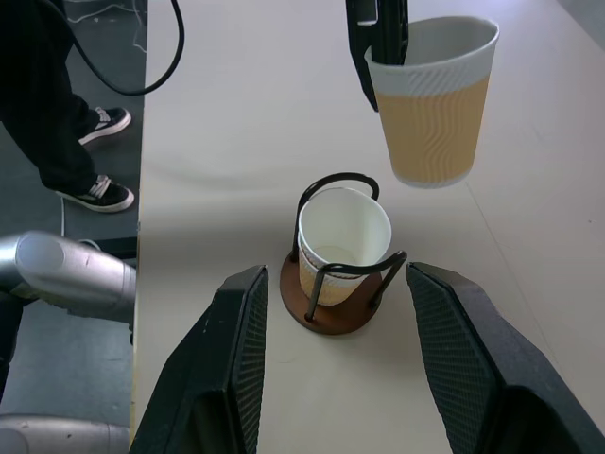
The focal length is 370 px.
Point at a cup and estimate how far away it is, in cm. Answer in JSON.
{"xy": [431, 96], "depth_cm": 20.9}
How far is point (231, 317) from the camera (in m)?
0.071
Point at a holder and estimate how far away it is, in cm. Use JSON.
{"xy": [345, 317], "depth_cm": 35.5}
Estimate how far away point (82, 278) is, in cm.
45.4
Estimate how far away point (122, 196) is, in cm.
128.3
